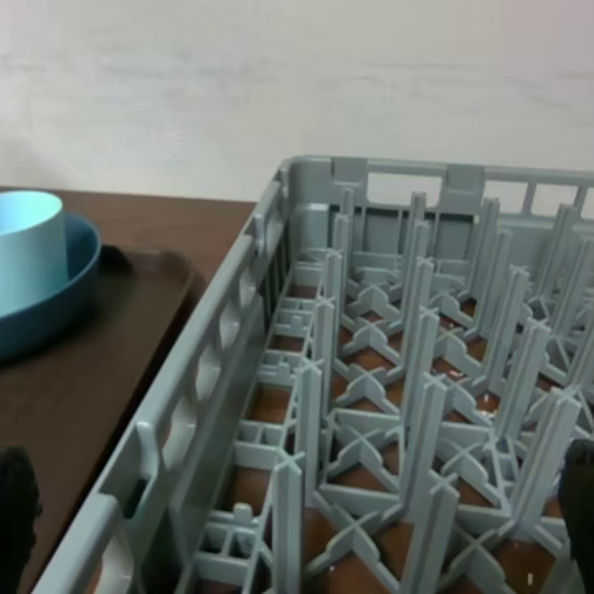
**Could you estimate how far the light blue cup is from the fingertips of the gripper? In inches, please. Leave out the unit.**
12.7

